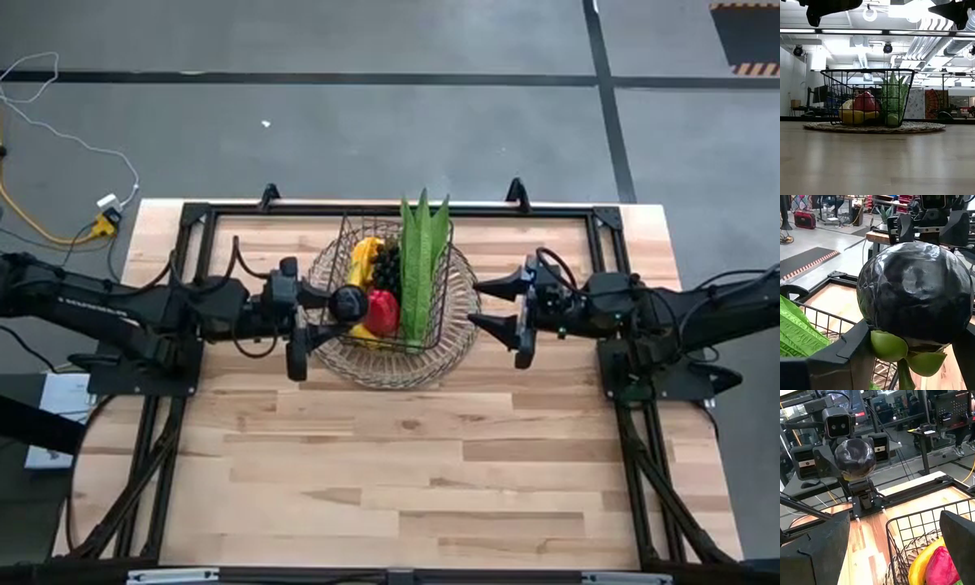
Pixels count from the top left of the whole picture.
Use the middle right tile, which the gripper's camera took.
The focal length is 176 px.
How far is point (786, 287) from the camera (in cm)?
56.4
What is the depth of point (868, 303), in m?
0.088
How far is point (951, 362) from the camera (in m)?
0.452
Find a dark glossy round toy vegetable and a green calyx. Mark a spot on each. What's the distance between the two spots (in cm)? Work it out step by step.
Dark glossy round toy vegetable: at (913, 287), depth ≈ 7.9 cm
Green calyx: at (889, 346), depth ≈ 8.1 cm
Offset across the image ≈ 2.9 cm
Depth offset = 8.1 − 7.9 = 0.2 cm
Distance = √(offset across the image² + depth offset²) = √(2.9² + 0.2²) = 2.9 cm
